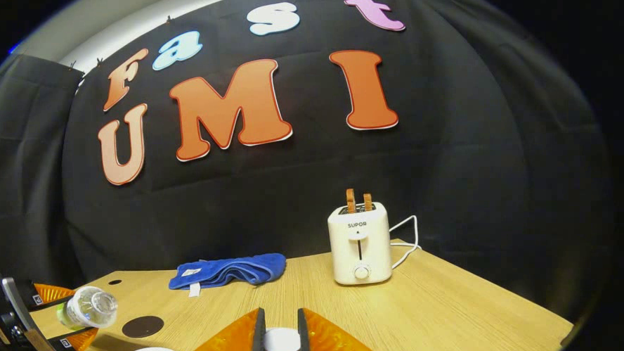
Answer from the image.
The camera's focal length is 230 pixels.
Compute the depth of the spot at pixel (141, 271) in camera coordinates. (in inches) Roughly is fine.
22 inches
Camera-to-spot at pixel (115, 239) range? (in inches) Roughly is fine.
22 inches
Could you check if the spot at pixel (140, 295) is closer to the camera than 6.3 inches? Answer yes or no.
No
So how far is the spot at pixel (257, 91) from the spot at pixel (140, 295)? (in inches) Roughly is fine.
29 inches
What's the z-distance of the spot at pixel (427, 162) from the camera? (in inches) Roughly is fine.
22 inches
Say the depth of the spot at pixel (144, 143). (in inches) Roughly is fine.
23 inches
quick q: the spot at pixel (257, 91) under 56 inches from the cam? Answer yes or no.
Yes
the depth at the spot at pixel (216, 193)? (in inches) Roughly is fine.
23 inches
